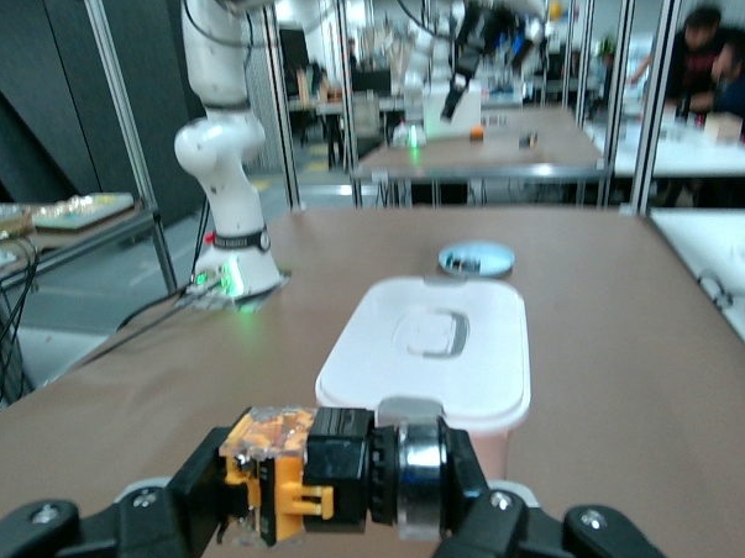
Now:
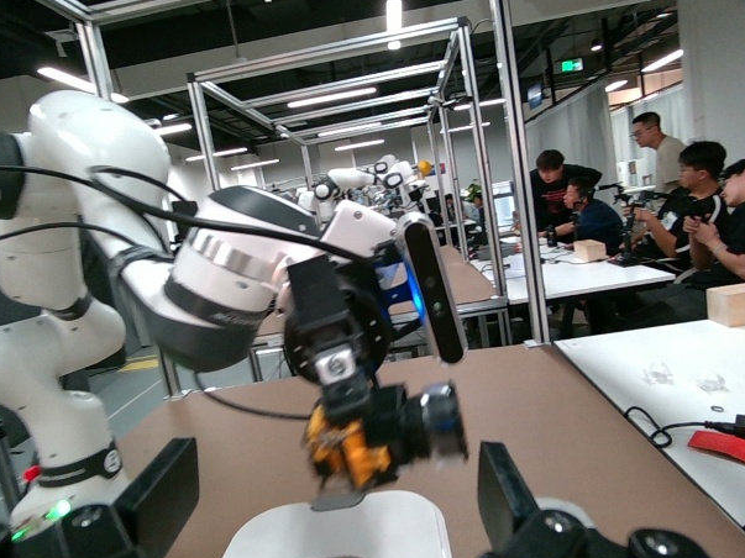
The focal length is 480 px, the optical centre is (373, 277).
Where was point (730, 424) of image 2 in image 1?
out of view
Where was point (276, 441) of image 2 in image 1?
[382, 252]
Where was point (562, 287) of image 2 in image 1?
[677, 161]
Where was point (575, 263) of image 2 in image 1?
[699, 143]
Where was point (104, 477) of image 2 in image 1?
[259, 251]
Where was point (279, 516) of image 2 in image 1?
[402, 284]
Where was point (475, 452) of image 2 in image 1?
[551, 285]
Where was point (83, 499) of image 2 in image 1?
[247, 261]
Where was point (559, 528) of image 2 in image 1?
on the gripper
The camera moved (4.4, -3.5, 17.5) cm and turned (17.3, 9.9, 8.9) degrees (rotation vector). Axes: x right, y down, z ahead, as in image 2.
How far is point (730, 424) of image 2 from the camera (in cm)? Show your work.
Match in image 1: out of view, so can't triangulate
Depth by eye: about 82.5 cm
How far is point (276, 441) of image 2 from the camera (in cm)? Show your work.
Match in image 1: (382, 252)
Lens distortion: small
With the camera's turn undone = (382, 252) rotated by (-17.3, -9.9, -8.9) degrees = (305, 405)
Disparity in y = 405 - 441 = -36 px
Pixels from centre = 405 - 277 = 128 px
Depth = (focal length * move down - pixels from centre * move ahead) / disparity = (480 * (-3.5) - 128 * 17.5) / (-36) = (-1680 - 2240) / (-36) = -3920 / (-36) = 108.9 cm
